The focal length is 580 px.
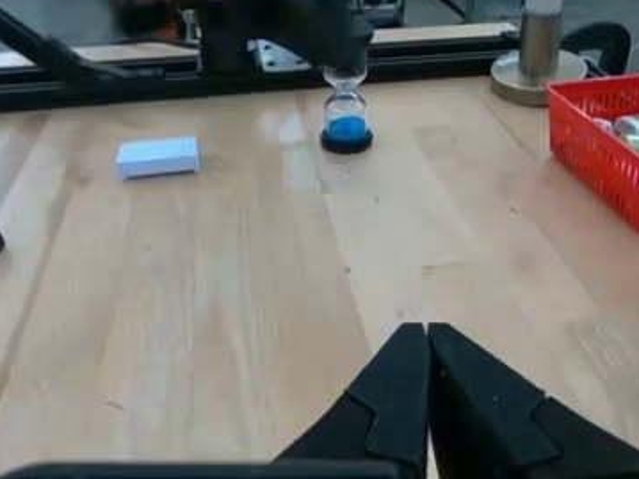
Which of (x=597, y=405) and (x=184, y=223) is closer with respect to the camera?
(x=597, y=405)

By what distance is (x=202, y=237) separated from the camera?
401 mm

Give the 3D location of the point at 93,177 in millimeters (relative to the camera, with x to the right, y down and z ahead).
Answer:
(-178, -49, 474)

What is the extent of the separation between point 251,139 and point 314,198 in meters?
0.115

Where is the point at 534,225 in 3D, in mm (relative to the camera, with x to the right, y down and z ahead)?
(153, -10, 397)

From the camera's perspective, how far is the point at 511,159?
1.555 feet

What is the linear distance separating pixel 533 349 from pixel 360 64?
0.176 m

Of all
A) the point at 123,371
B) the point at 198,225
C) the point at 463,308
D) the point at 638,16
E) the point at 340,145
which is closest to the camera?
the point at 123,371

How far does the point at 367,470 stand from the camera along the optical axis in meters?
0.035

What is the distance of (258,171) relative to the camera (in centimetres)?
47.1

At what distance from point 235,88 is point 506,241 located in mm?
341

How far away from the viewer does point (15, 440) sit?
277 mm

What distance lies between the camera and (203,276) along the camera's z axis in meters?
0.367

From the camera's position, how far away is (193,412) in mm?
284

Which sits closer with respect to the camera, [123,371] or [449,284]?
[123,371]

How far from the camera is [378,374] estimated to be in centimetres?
8.1

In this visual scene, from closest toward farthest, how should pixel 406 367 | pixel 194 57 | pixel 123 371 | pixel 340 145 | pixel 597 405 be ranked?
pixel 406 367
pixel 597 405
pixel 123 371
pixel 340 145
pixel 194 57

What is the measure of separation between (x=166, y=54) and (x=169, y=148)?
220 mm

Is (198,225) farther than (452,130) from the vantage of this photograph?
No

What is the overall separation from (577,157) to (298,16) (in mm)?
265

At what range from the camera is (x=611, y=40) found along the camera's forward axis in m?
0.622

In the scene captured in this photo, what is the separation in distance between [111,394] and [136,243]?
13.0cm

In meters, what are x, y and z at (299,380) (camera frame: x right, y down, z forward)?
(-0.010, 0.072, 0.297)
